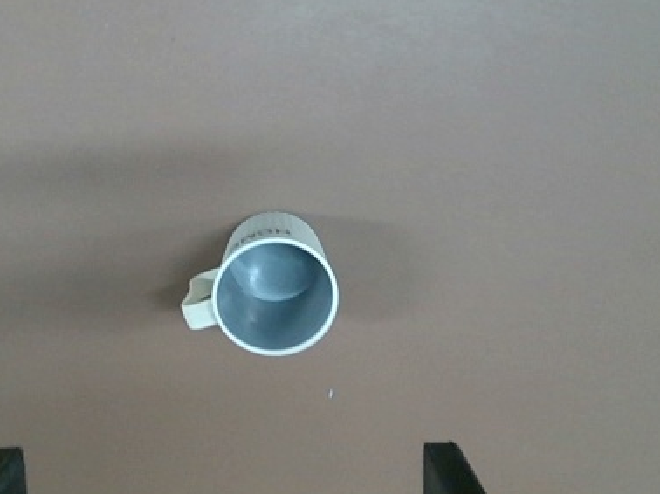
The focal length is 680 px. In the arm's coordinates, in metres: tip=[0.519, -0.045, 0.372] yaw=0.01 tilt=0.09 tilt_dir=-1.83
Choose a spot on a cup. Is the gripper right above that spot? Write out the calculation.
Cup: pixel (273, 294)
Spot straight below the gripper: (263, 189)
Offset right in the picture ≈ 0.006 m
Offset up in the picture ≈ -0.084 m
Picture right, in the arm's axes = (cos(yaw), sin(yaw)) = (cos(0.01), sin(0.01)) = (1.000, 0.010)
Picture up, in the arm's axes = (-sin(yaw), cos(yaw)) = (-0.010, 1.000)
Move = offset right × picture right + offset up × picture up = 0.006 × (1.000, 0.010) + (-0.084) × (-0.010, 1.000) = (0.007, -0.084) m
New position = tip + move = (0.519, -0.045) + (0.007, -0.084) = (0.526, -0.129) m
Distance to move = √(0.007² + (-0.084)²) = 0.084 m
Lined up (within 0.02 m)? 0.084 ≥ 0.02, so no
